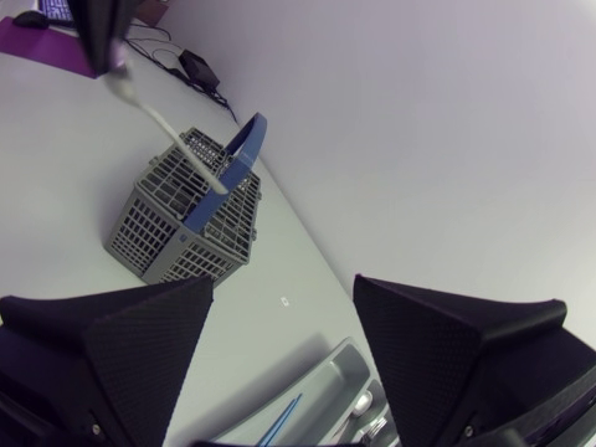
Can you estimate how far point <340, 209> is from point <359, 333>?
Options: 59.3 cm | 33.1 cm
-> 33.1 cm
camera to point <234, 309> distance pls
Options: 40.2 cm | 76.9 cm
-> 40.2 cm
what depth is point <340, 209> at
Options: 76.2 cm | 286.3 cm | 147.6 cm
-> 76.2 cm
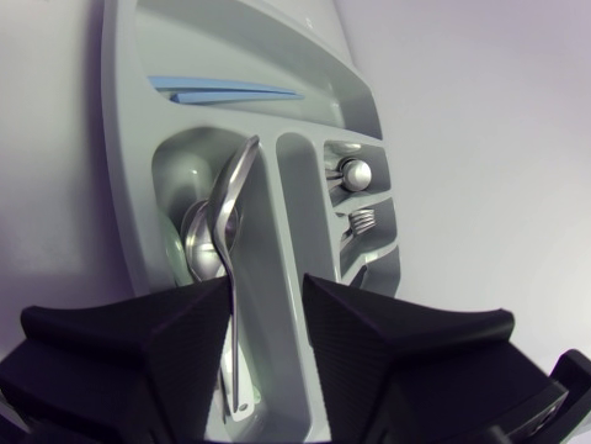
Can you estimate how far point <325, 233> is from point <185, 183>?
Options: 0.9 cm | 2.0 cm | 4.2 cm | 9.0 cm
-> 9.0 cm
camera to point <434, 152> distance pls
Options: 112.0 cm | 54.3 cm
-> 54.3 cm
what depth is point <277, 221> at
Options: 18.8 cm | 13.1 cm
-> 13.1 cm
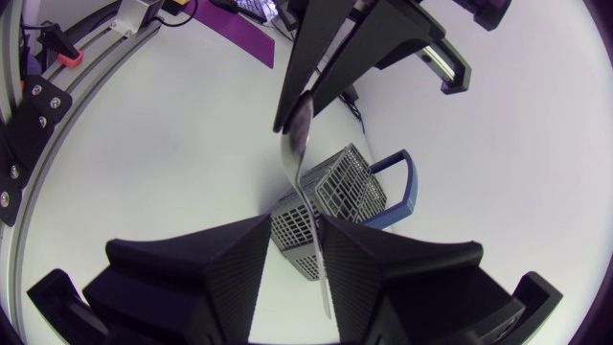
Can you estimate how far point <305, 94> is from point <435, 260>?
Options: 17.3 cm | 11.2 cm | 7.2 cm
-> 7.2 cm
camera to point <369, 111> distance pls
Options: 193.5 cm | 102.7 cm
-> 102.7 cm
what depth is point <305, 94> at
Options: 8.3 cm | 16.1 cm
-> 8.3 cm
